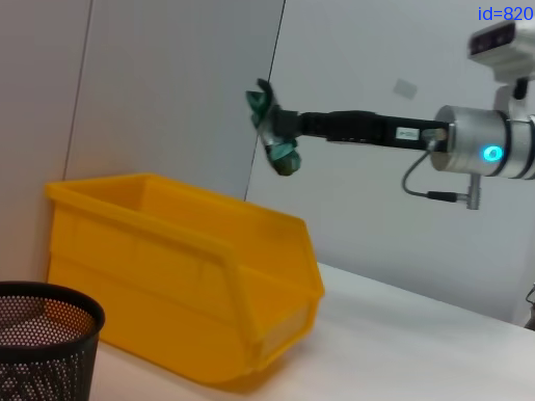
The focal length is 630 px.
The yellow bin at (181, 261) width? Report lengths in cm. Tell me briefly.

Probably around 24 centimetres.

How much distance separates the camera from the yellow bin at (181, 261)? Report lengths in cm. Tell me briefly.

Looks like 49 centimetres.

